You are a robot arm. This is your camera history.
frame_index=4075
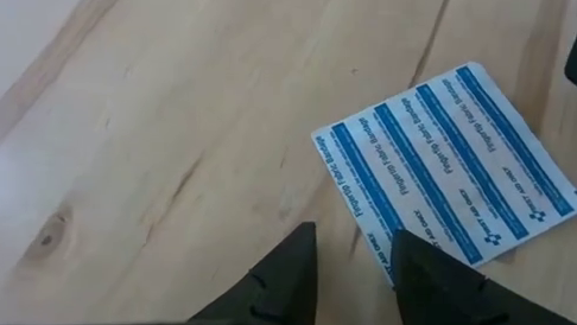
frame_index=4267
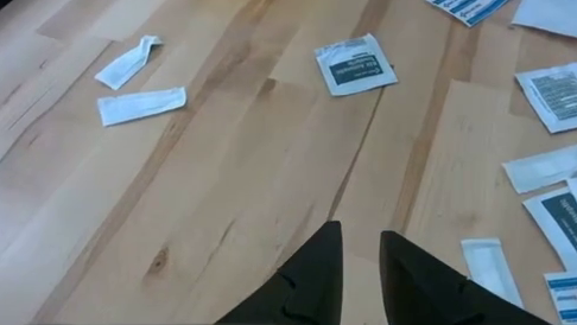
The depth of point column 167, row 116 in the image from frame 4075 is 5 in.
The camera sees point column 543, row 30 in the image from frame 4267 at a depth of 12 in.
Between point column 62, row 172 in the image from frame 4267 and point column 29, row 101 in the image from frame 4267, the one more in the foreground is point column 62, row 172 in the image from frame 4267.
